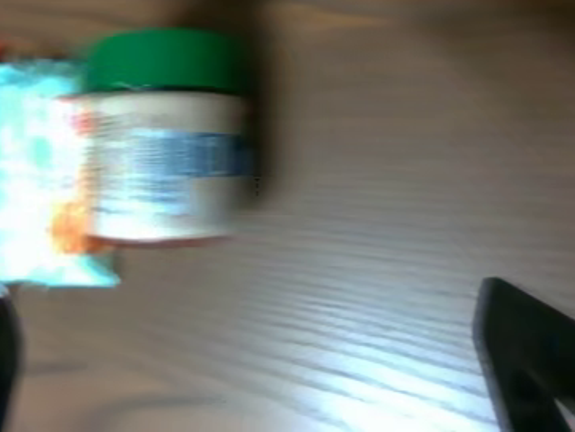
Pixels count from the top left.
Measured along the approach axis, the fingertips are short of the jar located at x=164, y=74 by twelve centimetres.
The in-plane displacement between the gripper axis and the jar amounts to three centimetres left and one centimetre up.
